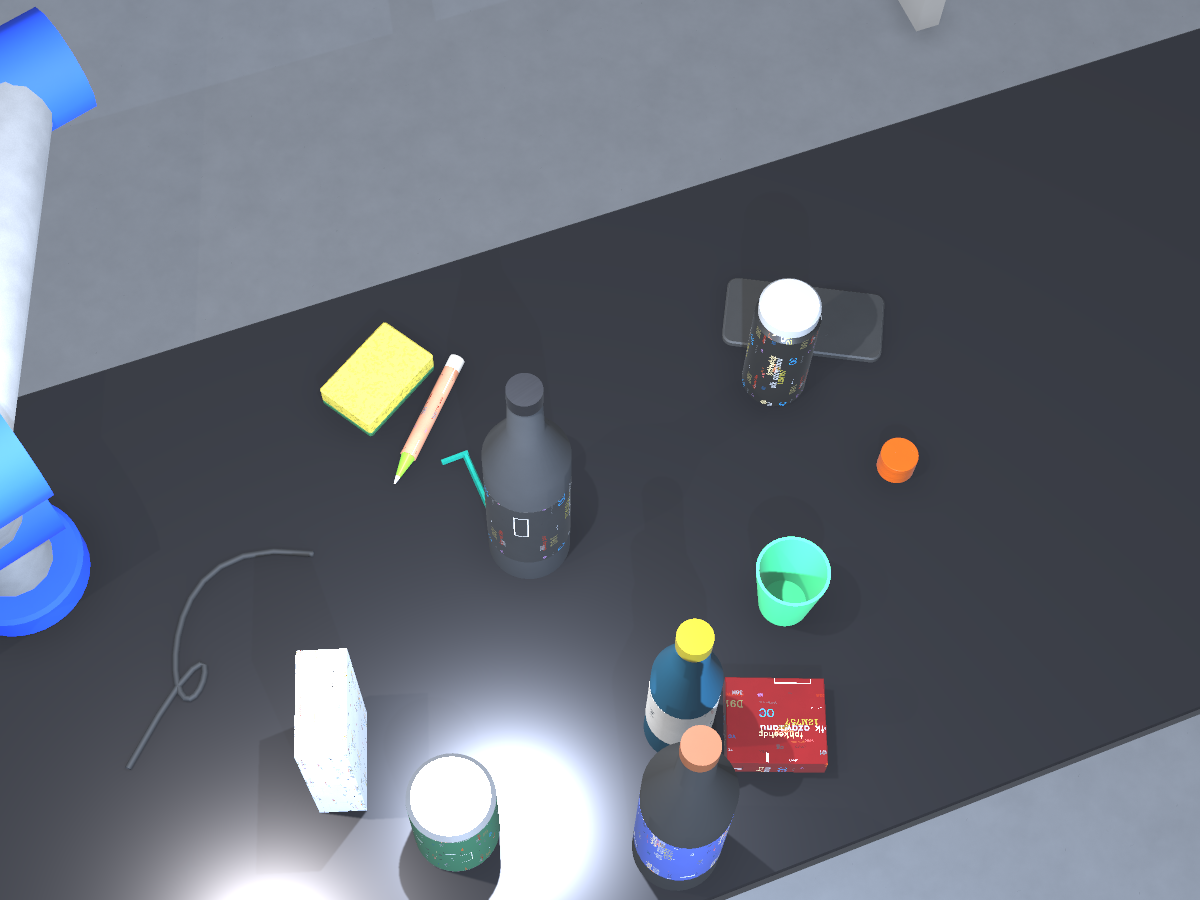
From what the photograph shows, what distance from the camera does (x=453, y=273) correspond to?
1788 millimetres

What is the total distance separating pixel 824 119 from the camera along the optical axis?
2710 mm

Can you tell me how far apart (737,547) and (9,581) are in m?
0.656

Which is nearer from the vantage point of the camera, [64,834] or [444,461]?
[64,834]

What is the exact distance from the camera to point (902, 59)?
9.068 ft

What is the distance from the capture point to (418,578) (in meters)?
1.642

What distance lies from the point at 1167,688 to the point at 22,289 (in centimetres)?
104.7

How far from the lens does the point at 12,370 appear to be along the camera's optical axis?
132.1 cm

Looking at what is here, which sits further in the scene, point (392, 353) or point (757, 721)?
point (392, 353)

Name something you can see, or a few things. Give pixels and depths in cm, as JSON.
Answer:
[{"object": "jar", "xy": [781, 341], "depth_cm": 161.4}]

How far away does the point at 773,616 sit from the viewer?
5.273ft

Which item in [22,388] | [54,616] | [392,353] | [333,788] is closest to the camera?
[333,788]

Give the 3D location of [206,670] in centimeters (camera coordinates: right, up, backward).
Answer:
(-35.3, -19.8, -159.3)

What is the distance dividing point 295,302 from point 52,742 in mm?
1088

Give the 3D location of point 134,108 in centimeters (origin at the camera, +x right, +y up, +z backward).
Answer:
(-70.5, 51.7, -269.0)

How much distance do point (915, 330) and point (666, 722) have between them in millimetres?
517

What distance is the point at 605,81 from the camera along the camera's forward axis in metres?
2.732

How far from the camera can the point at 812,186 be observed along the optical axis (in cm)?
184.5
